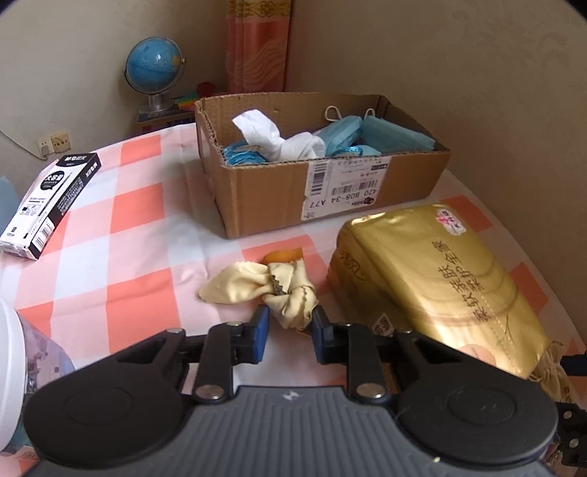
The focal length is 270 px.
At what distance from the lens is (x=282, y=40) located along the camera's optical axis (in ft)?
1.987

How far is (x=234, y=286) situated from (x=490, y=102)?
353 millimetres

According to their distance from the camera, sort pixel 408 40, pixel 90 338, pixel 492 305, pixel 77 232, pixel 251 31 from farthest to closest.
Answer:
1. pixel 251 31
2. pixel 408 40
3. pixel 77 232
4. pixel 90 338
5. pixel 492 305

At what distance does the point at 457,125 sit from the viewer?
294 millimetres

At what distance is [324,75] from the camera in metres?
0.542

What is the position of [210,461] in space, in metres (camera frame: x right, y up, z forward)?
(-0.015, -0.040, 0.038)

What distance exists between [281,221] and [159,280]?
0.340 feet

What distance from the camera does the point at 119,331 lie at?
151 mm

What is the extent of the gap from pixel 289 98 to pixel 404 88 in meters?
0.224

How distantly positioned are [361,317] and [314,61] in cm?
63.8

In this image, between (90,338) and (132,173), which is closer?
(90,338)

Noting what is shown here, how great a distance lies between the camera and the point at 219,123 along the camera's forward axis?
0.258 metres

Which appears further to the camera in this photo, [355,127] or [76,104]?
[76,104]

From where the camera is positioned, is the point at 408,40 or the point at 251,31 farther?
the point at 251,31

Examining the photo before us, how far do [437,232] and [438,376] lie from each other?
0.110 meters

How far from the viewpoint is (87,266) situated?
181 mm

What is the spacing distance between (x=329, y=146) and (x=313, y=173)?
0.318ft

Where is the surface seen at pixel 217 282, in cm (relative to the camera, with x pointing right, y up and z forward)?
(-4.6, -2.2, 16.6)

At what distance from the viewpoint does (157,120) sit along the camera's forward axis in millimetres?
774

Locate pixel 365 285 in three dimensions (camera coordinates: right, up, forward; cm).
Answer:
(4.1, -2.1, 14.3)

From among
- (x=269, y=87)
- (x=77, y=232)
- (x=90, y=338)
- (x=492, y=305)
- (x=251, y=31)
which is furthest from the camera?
(x=269, y=87)

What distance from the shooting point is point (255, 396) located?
59 mm

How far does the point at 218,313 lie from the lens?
170 millimetres
